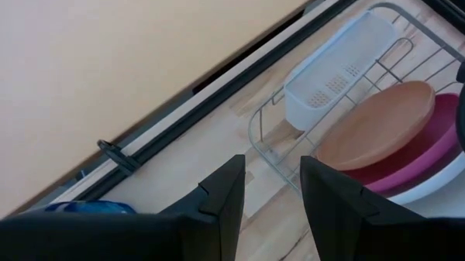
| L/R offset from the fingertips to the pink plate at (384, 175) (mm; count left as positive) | -152 |
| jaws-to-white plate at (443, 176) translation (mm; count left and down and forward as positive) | [-197, 89, 136] |
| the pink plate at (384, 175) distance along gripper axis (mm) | 167 |
